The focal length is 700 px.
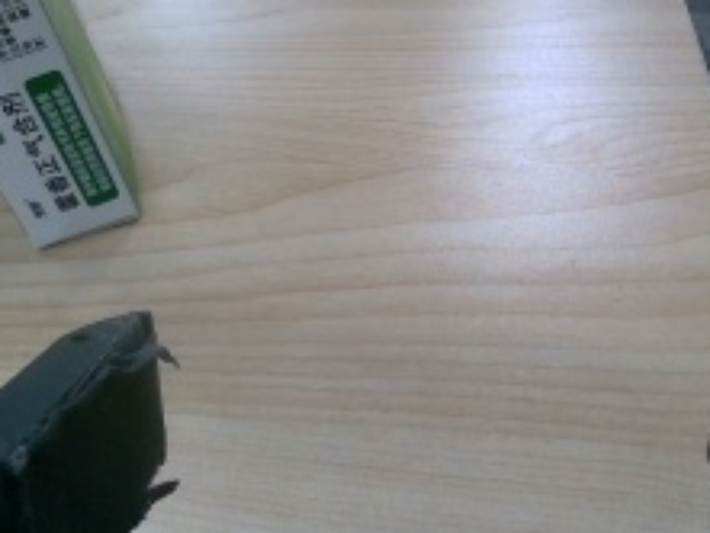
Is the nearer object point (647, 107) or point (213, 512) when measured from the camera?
point (213, 512)

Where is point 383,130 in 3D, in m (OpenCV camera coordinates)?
(0.009, -0.040, 0.211)

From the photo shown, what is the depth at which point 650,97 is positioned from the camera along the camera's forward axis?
0.21m

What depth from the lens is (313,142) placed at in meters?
0.21

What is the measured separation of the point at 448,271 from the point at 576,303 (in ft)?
0.10

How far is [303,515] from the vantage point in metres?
0.12

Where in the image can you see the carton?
(8, 78)

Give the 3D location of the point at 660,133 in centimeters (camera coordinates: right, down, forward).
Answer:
(8.8, -3.8, 19.9)

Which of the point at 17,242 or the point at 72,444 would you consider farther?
the point at 17,242

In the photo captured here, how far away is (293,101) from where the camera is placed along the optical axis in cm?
22.7

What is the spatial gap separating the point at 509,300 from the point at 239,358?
62 millimetres

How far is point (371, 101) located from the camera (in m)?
0.22

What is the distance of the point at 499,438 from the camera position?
5.23 inches

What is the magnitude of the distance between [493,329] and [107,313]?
0.09 metres

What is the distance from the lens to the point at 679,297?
155 millimetres

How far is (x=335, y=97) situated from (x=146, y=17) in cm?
10.1

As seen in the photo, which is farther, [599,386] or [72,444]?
[599,386]

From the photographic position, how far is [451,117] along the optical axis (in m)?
0.21
